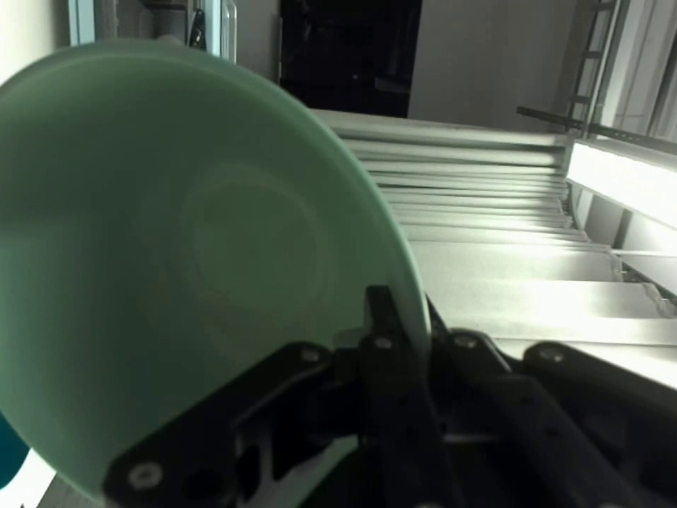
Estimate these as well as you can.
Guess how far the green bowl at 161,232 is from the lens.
about 0.207 m
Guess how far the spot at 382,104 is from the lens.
about 3.650 m
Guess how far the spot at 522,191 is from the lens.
about 3.026 m
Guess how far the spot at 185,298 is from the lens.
about 0.218 m
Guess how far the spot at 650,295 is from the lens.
about 2.331 m
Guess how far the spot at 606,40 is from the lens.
about 2.768 m
